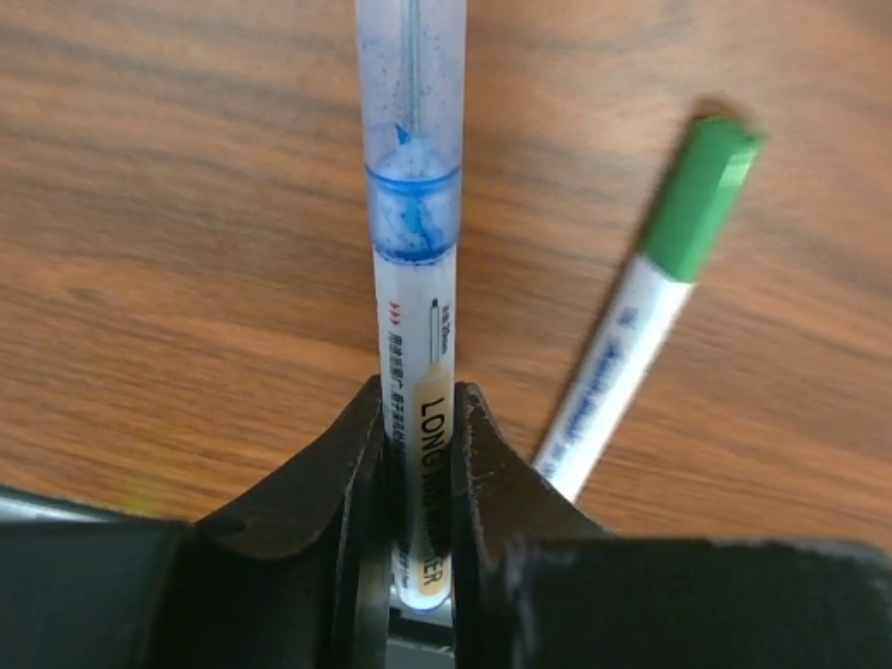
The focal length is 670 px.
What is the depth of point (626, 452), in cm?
18.0
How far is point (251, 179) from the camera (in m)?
0.14
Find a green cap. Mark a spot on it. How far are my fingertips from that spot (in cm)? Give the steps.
Where the fingertips would meet: pixel (425, 395), depth ≈ 14.8 cm
Green cap: pixel (702, 199), depth ≈ 12.7 cm
Ahead = object depth - fingertip depth = 12.7 - 14.8 = -2.1 cm
Right of the fingertips ≈ 5.4 cm
Down from the fingertips ≈ -4.1 cm
Total distance = sqrt(ahead^2 + right^2 + down^2) = sqrt((-2.1)^2 + 5.4^2 + (-4.1)^2) = 7.1 cm
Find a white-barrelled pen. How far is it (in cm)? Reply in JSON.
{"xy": [412, 211], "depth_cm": 8.3}
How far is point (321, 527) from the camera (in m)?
0.07
